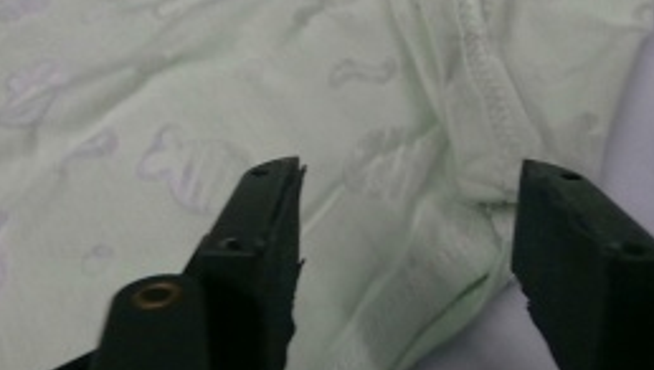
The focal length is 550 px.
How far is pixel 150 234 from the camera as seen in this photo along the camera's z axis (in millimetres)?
143

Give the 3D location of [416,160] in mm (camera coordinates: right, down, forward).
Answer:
(23, -6, 139)

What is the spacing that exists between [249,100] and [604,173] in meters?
0.096

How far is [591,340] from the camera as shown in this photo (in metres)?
0.071

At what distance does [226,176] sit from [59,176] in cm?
4.7

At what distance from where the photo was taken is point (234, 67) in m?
0.160

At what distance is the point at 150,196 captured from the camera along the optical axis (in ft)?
0.485

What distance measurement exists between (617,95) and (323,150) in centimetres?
7.9

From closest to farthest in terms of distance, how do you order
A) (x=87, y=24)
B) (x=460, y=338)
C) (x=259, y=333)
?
1. (x=259, y=333)
2. (x=460, y=338)
3. (x=87, y=24)

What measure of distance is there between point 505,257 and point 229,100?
8.5 centimetres

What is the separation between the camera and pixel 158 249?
0.464ft

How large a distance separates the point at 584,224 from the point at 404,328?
0.190ft

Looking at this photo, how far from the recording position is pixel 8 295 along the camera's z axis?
0.464 ft

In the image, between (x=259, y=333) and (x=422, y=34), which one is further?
(x=422, y=34)

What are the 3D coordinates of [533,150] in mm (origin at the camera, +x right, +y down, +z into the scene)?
(51, -8, 133)

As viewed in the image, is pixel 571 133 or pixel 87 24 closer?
pixel 571 133

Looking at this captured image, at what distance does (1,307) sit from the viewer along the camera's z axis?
140 millimetres

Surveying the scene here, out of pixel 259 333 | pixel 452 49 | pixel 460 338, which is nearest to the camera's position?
pixel 259 333

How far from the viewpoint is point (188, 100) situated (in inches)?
6.18

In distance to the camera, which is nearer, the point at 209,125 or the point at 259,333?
the point at 259,333

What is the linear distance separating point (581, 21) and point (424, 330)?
0.321ft

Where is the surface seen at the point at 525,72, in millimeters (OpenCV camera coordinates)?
(54, -31, 146)

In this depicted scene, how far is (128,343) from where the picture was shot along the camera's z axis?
0.202 ft
